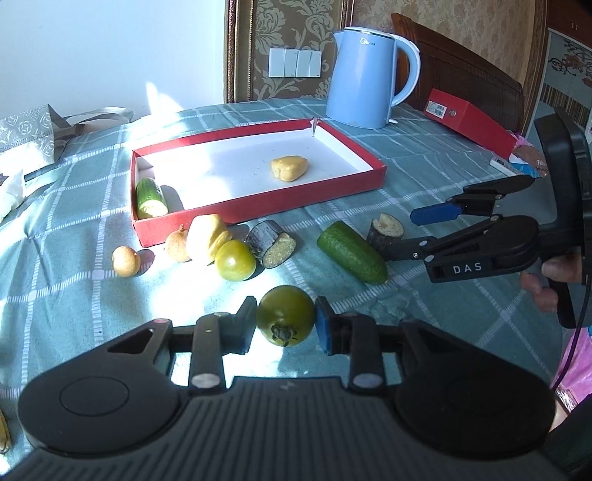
1. Where along the depth axis is the spot at pixel (329, 106), counting from the camera, in centimetres? Just the number.
59.2
2. Let me know the depth of the spot at pixel (447, 168). In centimetres, please. Just the number.
45.8
3. How far does the spot at pixel (202, 253) lie from the point of view of this shot, in centimetres? Just the number.
22.3
4. In terms of distance from the camera, does the spot at pixel (130, 278) exceed the spot at pixel (108, 318)?
yep
5. closer to camera: the spot at pixel (352, 302) or the spot at pixel (123, 161)?
spot at pixel (352, 302)
6. How far off is the spot at pixel (352, 302) from the spot at pixel (447, 168), in centimetres? Just the number.
39.4
